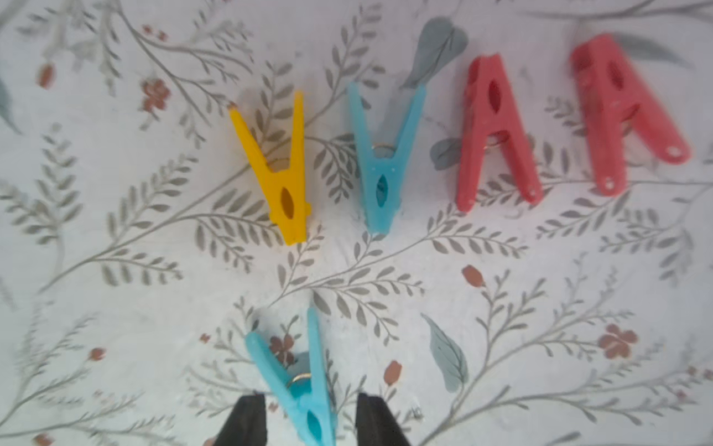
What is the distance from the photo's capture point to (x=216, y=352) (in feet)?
0.508

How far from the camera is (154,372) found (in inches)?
6.01

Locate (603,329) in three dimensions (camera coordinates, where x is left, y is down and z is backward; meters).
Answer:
(-0.100, 0.041, -0.170)

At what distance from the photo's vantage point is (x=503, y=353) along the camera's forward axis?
16.6cm

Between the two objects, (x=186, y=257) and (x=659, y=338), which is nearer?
(x=186, y=257)

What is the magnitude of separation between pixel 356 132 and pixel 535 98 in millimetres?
76

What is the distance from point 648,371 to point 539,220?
0.074 metres

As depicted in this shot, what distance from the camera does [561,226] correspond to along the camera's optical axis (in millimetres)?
165

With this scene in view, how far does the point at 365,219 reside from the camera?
0.516 ft

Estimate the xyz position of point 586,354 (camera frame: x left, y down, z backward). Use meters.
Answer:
(-0.093, 0.050, -0.170)

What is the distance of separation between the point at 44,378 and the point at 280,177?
5.27 inches

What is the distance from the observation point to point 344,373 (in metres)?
0.161

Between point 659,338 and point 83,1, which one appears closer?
point 83,1

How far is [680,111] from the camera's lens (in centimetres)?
16.7

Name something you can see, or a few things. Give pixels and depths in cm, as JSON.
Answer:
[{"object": "floral worktop", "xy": [11, 285], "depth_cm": 14.4}, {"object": "teal-blue clothespin", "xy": [300, 388], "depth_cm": 15.5}, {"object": "yellow clothespin", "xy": [282, 170], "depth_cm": 15.2}]

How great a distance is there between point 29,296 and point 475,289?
0.192 metres

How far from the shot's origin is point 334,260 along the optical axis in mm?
157
